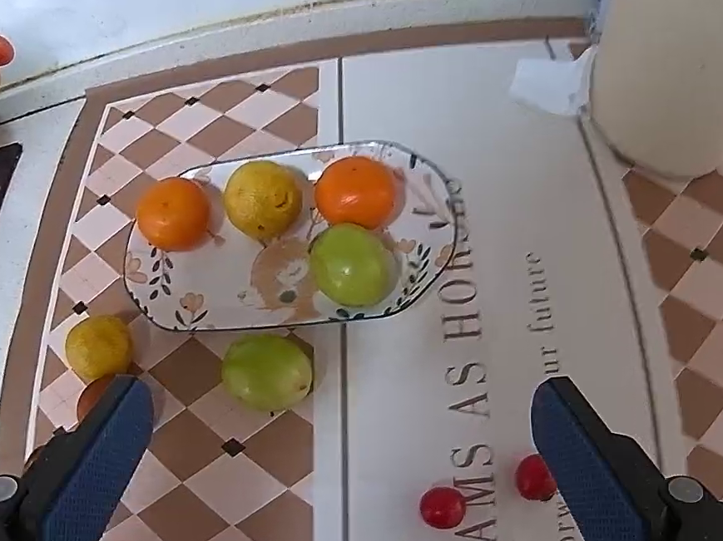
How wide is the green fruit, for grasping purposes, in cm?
6

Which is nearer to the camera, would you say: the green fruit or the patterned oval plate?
green fruit

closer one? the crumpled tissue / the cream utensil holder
cream utensil holder

